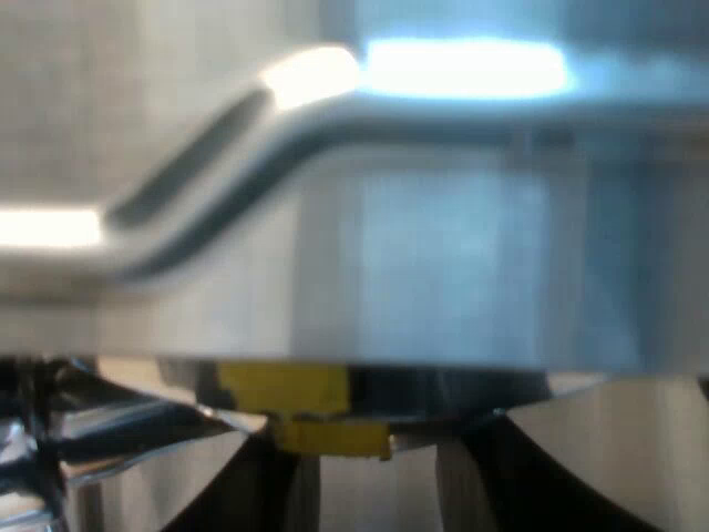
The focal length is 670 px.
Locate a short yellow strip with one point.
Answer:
(294,390)

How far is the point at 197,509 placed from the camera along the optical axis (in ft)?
0.247

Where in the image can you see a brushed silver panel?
(443,266)

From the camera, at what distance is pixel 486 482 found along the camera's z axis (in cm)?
7.9
